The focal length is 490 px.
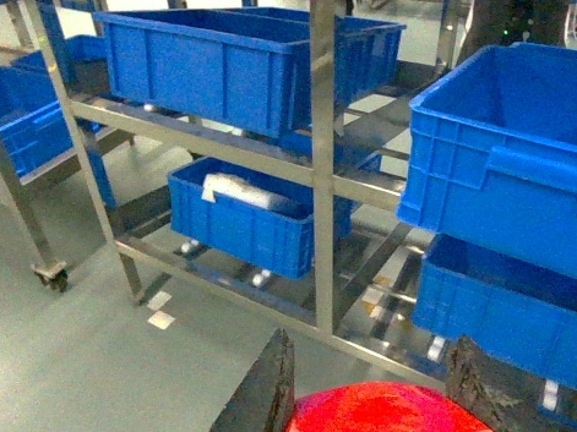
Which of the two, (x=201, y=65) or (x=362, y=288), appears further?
(x=362, y=288)

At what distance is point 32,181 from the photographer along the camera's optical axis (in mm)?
1366

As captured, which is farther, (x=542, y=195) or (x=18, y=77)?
(x=18, y=77)

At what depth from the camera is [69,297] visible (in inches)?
60.58

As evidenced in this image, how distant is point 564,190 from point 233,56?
59.5cm

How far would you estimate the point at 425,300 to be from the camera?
39.93 inches

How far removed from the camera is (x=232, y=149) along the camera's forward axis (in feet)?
2.931

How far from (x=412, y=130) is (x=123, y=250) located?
96.5cm

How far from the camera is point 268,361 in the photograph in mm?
85

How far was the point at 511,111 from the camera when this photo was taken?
0.899 m

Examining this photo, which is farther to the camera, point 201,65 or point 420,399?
point 201,65

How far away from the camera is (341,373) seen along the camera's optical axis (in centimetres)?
127.7

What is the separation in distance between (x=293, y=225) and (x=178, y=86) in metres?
0.385

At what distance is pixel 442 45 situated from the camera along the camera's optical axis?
1272 millimetres

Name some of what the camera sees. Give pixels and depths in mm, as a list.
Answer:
- silvery steel shelf (327,125): 758 mm
- dark blue ribbed crates (237,63): 874 mm
- small red plastic block (388,430): 71 mm

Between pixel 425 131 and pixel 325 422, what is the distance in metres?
0.532

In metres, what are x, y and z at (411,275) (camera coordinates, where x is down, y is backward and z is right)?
(0.189, -1.530, 0.384)

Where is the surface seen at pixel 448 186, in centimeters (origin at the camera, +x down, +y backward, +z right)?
(-3.5, -58.5, 19.4)
